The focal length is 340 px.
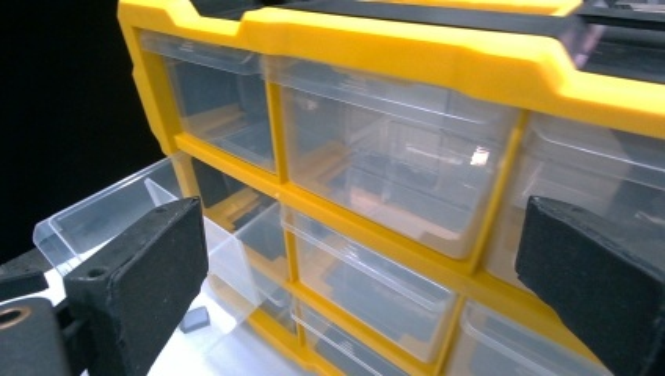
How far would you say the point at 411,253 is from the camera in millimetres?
170

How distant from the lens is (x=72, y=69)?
3.344 feet

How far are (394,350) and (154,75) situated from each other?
0.840 feet

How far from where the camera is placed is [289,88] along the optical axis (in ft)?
0.578

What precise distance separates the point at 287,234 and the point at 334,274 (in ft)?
0.143

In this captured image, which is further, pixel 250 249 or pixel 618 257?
pixel 250 249

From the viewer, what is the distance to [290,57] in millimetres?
158

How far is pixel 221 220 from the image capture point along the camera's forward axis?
32.0cm

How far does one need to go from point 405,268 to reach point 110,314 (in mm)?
141

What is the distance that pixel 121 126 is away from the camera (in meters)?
1.182

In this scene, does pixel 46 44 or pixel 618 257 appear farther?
pixel 46 44

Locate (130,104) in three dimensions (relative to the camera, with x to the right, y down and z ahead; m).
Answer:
(-0.700, -0.291, 1.180)

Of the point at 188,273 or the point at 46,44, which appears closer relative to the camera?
the point at 188,273

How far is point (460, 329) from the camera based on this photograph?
0.174 metres

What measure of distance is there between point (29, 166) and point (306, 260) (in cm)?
121.4

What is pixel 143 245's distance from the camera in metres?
0.068

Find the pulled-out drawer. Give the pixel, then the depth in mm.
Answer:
(110, 212), 251 mm

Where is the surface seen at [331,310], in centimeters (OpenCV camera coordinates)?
(0.0, 9.1, 25.1)
